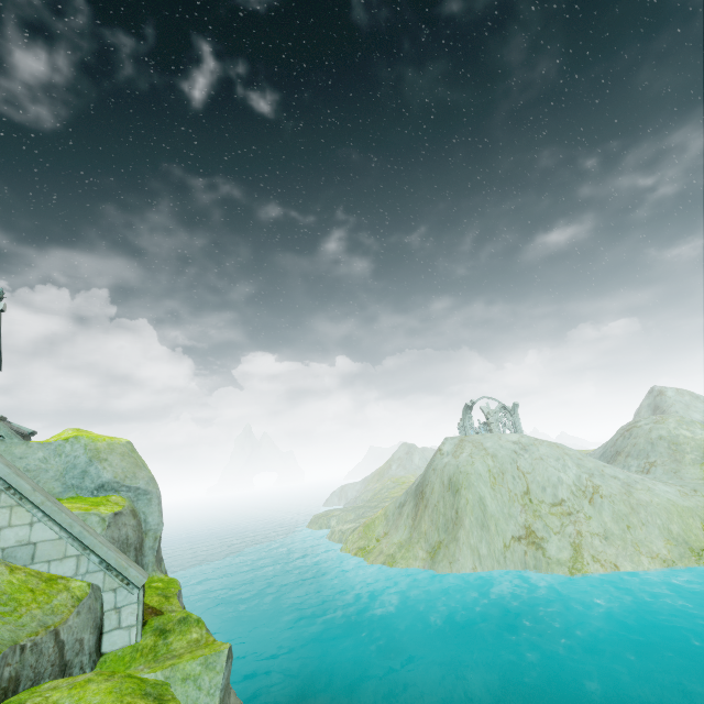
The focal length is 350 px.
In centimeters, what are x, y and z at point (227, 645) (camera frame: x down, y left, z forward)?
(615, 262, 739)

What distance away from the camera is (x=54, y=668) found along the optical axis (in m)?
5.90

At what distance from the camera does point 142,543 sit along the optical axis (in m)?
11.1

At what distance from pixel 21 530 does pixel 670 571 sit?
2763cm

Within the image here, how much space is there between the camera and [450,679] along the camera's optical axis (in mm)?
17266

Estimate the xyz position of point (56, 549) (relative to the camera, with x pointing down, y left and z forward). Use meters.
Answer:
(4.12, 6.16, 7.34)

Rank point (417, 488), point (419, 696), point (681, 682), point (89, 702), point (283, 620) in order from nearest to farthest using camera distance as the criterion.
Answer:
point (89, 702) < point (681, 682) < point (419, 696) < point (283, 620) < point (417, 488)

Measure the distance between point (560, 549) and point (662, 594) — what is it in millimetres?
4755

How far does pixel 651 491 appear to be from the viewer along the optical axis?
73.2 feet

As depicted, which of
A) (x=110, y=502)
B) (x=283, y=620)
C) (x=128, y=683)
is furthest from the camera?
(x=283, y=620)

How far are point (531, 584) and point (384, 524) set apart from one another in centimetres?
1427

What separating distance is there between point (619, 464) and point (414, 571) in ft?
63.2

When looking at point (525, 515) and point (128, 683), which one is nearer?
point (128, 683)

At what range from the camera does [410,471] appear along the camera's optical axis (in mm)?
74938

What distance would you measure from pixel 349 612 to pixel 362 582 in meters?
2.31

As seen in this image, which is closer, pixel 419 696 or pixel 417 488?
pixel 419 696

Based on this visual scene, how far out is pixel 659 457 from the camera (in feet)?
88.5

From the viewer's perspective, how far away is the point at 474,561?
75.8 feet

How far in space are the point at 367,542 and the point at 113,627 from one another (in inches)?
1123

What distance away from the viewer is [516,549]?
888 inches

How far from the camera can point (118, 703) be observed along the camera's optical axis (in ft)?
16.1

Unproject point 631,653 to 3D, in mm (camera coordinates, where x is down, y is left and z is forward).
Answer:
(13671, -12675, 15938)
